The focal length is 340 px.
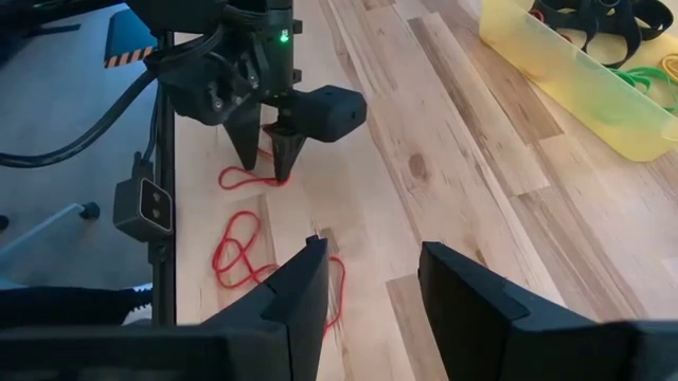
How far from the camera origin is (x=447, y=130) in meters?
0.359

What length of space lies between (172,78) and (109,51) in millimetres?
2267

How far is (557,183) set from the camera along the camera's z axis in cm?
31.7

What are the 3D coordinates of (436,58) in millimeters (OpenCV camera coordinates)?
(109, -160, 412)

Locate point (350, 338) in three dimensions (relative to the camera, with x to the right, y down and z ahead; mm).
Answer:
(3, 117, 273)

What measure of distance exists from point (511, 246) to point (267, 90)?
0.236m

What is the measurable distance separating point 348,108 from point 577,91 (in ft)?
0.779

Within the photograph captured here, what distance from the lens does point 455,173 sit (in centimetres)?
33.5

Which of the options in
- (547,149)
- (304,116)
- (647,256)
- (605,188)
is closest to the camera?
(304,116)

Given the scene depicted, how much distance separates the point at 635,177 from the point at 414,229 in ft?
0.683

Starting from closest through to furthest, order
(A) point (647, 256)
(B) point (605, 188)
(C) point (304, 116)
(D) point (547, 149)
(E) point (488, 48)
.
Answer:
1. (C) point (304, 116)
2. (A) point (647, 256)
3. (B) point (605, 188)
4. (D) point (547, 149)
5. (E) point (488, 48)

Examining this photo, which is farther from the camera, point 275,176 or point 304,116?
point 275,176

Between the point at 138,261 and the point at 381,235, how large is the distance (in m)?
1.305

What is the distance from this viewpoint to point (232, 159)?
37.2 cm

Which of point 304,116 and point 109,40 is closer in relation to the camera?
point 304,116

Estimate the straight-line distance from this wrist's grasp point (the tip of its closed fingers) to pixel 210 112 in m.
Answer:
0.174

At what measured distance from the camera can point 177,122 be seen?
16.07 inches

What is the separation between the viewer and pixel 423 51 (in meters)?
0.421

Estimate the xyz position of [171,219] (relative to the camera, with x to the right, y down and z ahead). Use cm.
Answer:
(-17.0, 2.7, 33.2)

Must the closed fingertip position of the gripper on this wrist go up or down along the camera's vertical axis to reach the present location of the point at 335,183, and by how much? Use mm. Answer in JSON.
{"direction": "up", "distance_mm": 27}

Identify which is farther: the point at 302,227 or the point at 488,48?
the point at 488,48

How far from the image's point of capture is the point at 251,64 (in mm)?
233

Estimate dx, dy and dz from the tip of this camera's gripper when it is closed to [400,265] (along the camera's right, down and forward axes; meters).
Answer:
(0.037, 0.045, 0.188)

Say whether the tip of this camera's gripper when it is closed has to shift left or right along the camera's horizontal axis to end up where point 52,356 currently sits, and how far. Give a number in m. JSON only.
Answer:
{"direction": "left", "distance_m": 0.041}

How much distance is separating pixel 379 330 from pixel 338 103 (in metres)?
0.180

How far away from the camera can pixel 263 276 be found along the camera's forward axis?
305mm

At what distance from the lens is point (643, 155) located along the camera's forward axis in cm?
30.7
